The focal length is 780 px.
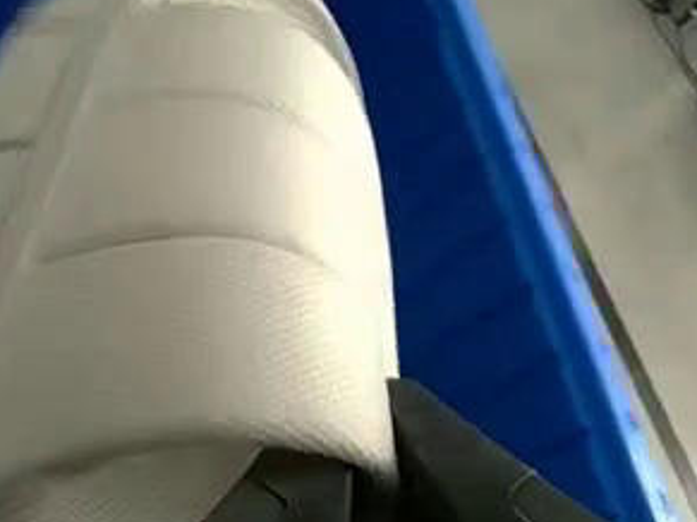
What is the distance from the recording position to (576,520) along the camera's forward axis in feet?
0.22

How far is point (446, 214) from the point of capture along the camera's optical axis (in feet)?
1.27

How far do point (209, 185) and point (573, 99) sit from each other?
2.62 metres

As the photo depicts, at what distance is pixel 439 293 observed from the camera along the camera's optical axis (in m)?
0.39

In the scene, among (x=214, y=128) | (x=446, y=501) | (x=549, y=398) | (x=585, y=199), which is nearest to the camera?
(x=446, y=501)

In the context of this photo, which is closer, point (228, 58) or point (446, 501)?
point (446, 501)

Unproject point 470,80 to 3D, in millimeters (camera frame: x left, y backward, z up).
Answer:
(-59, -386, 88)

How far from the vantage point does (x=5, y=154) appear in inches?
4.44

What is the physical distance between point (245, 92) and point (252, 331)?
45 mm

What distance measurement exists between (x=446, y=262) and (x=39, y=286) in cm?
30.5

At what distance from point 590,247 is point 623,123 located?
633 mm

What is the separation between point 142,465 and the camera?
3.25 inches

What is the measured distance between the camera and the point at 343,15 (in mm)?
462

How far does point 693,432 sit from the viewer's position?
2.11m

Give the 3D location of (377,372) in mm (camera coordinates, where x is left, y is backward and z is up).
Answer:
(-3, -96, -14)

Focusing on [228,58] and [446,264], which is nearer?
[228,58]

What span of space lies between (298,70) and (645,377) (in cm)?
216.6

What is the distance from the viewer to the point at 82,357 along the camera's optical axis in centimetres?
8.6

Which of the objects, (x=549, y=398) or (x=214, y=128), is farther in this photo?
(x=549, y=398)

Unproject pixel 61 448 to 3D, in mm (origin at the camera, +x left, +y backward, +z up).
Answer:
(31, -81, -20)

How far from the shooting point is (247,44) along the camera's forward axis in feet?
0.41

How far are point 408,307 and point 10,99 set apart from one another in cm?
30.6

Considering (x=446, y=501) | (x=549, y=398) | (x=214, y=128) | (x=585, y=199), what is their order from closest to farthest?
(x=446, y=501) < (x=214, y=128) < (x=549, y=398) < (x=585, y=199)
